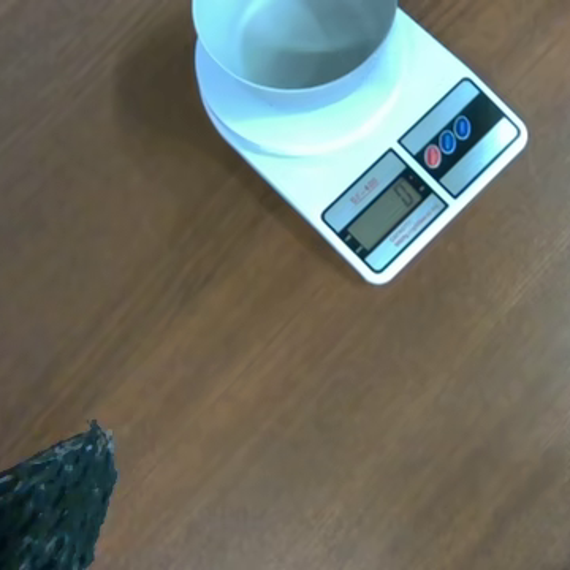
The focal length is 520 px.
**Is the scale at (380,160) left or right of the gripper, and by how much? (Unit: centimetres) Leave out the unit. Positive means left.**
-1.2

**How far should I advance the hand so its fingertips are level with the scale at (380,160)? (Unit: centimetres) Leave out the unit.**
27.6

